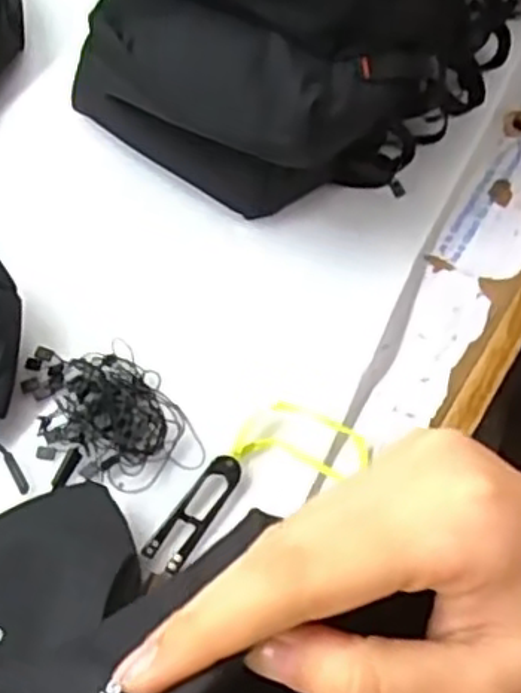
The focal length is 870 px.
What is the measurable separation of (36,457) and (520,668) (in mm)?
325

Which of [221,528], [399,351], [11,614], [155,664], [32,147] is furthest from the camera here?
[32,147]

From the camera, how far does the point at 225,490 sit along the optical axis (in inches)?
18.22

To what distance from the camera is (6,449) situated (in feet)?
1.55

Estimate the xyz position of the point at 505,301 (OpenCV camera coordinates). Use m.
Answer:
(0.147, -0.027, 0.544)

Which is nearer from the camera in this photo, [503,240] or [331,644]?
[331,644]

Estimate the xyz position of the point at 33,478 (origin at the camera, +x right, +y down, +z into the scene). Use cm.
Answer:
(-12.4, 7.2, 46.3)

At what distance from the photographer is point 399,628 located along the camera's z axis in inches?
8.21

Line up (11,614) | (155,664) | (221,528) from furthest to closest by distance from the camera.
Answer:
(221,528)
(11,614)
(155,664)

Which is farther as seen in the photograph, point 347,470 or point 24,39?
point 24,39

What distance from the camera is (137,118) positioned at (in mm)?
534

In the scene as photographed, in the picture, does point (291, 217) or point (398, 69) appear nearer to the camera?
point (398, 69)

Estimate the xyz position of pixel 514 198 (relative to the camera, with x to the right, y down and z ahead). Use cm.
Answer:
(16.0, -9.3, 57.7)

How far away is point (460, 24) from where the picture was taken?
512 millimetres

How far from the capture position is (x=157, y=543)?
0.45 metres

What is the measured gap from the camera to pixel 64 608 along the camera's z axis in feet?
1.29

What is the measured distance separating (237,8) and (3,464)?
0.918 ft

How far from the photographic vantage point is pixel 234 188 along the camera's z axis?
1.732 ft

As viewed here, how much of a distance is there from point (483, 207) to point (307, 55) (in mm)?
165

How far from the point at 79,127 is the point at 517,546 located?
18.16 inches

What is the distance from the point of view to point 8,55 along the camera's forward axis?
581 millimetres

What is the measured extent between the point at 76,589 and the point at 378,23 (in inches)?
13.20

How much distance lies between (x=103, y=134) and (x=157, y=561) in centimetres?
28.5
